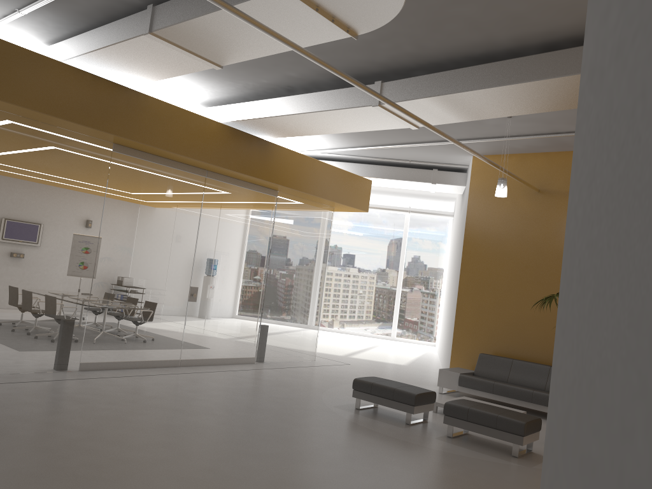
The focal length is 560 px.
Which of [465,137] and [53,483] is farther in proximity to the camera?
[465,137]

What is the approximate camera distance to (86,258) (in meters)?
7.96

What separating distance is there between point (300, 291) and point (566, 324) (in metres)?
8.82

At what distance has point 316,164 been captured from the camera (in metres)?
10.8

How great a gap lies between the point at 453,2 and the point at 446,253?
13.5m

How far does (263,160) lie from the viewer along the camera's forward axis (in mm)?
9779

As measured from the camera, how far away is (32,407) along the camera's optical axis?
587cm

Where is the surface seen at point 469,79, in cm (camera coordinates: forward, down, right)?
(647, -189, 165)

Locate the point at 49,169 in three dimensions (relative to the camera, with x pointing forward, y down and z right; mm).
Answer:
(7488, -1001, -3669)

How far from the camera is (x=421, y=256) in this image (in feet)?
62.7

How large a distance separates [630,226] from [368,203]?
33.4 feet

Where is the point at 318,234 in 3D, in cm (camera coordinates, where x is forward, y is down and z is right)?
(1177, -21, -15)

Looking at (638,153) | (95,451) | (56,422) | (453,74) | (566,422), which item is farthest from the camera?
(453,74)

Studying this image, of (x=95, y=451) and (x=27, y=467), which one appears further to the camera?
(x=95, y=451)

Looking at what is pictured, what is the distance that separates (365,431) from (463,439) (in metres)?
1.24

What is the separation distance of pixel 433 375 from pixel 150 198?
6904 mm

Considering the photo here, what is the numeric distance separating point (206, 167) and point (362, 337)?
1107 centimetres

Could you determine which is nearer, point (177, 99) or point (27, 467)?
point (27, 467)

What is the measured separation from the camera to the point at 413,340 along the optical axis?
18.9 meters

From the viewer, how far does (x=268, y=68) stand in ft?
25.6

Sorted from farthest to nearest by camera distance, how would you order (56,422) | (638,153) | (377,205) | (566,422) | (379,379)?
(377,205) → (379,379) → (56,422) → (566,422) → (638,153)

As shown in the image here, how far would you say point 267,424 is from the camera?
639cm

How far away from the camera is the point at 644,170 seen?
200 centimetres
